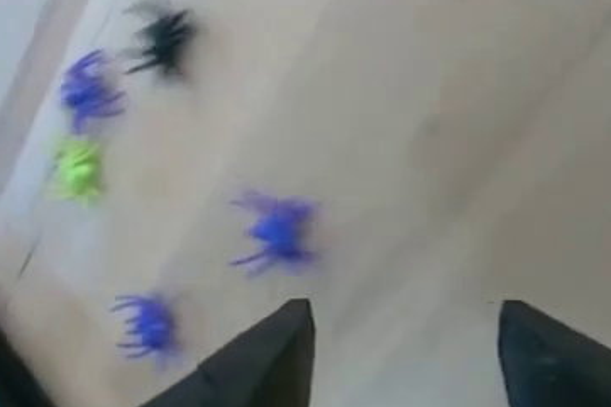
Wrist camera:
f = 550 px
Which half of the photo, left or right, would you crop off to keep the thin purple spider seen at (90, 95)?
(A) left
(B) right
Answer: B
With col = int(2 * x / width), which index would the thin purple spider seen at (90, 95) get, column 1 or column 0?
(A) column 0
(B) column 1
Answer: A
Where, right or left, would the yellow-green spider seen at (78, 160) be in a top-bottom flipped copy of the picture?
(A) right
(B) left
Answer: B
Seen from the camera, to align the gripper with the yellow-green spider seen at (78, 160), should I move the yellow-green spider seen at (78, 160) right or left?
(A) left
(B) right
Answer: B
